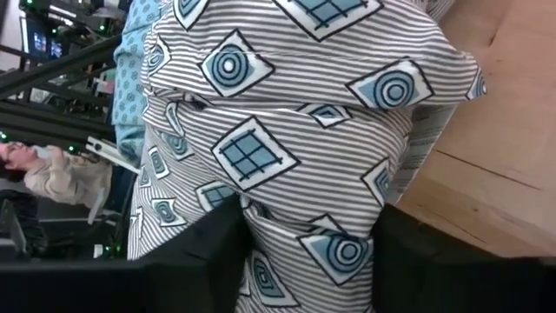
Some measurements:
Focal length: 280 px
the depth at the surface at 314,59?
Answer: around 76 millimetres
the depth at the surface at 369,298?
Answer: around 83 millimetres
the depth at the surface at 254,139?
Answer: around 79 millimetres
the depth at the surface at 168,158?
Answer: around 108 millimetres
